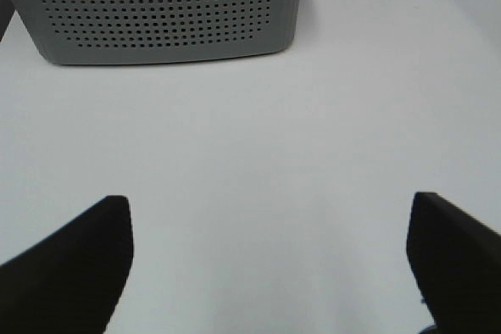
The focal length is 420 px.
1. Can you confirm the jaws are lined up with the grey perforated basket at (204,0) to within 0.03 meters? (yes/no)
No.
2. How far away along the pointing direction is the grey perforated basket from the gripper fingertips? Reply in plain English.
0.384 meters more.
